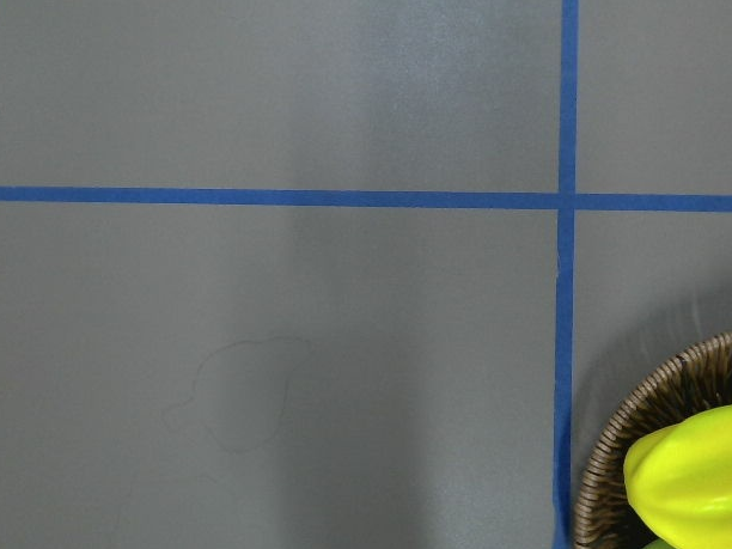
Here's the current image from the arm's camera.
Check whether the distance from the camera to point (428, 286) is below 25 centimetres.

no

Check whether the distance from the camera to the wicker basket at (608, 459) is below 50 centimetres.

yes

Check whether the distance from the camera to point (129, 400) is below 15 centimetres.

no

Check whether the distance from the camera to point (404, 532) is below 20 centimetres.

no

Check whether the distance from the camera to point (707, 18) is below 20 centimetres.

no

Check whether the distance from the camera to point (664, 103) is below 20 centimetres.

no

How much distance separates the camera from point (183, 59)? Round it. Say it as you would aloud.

thirty-seven centimetres

